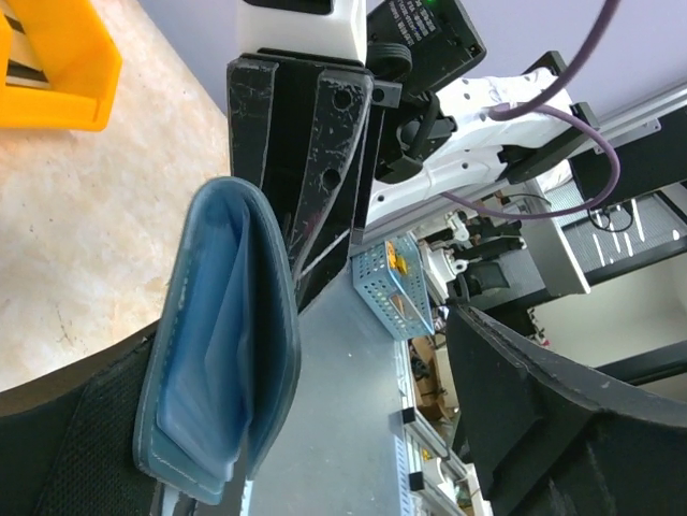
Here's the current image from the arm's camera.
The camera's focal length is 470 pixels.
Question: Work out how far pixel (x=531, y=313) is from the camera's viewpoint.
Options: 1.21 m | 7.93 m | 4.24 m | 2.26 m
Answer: 4.24 m

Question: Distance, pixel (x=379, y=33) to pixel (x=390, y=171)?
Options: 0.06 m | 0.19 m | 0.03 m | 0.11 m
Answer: 0.11 m

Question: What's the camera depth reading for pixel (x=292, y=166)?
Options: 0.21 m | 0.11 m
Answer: 0.21 m

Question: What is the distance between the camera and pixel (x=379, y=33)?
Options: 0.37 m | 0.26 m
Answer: 0.26 m

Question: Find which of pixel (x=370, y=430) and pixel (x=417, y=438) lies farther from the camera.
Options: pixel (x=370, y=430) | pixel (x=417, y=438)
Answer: pixel (x=417, y=438)

